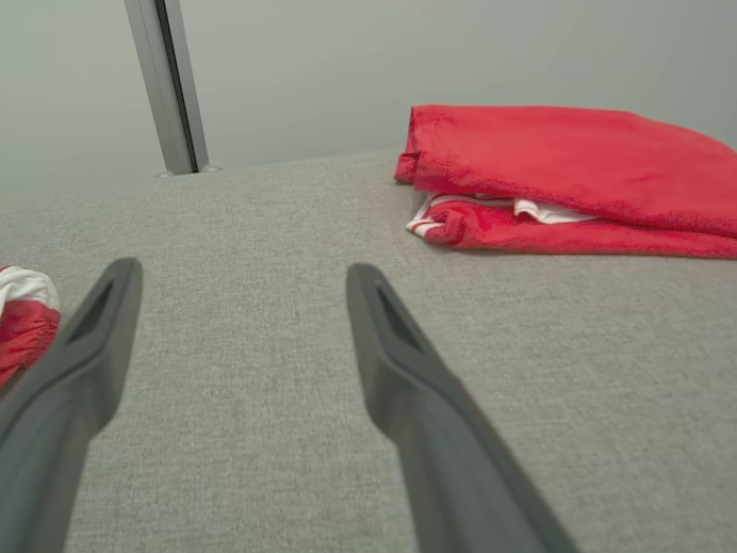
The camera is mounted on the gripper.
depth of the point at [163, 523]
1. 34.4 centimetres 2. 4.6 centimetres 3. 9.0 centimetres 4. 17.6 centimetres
4. 17.6 centimetres
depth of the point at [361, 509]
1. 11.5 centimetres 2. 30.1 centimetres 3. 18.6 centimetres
3. 18.6 centimetres
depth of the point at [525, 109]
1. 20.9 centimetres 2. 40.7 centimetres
2. 40.7 centimetres
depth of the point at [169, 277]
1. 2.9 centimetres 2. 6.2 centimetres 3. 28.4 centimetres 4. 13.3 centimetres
3. 28.4 centimetres
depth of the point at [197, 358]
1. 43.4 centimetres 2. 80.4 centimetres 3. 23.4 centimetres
3. 23.4 centimetres
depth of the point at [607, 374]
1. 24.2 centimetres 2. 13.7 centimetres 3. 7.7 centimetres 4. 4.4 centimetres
1. 24.2 centimetres
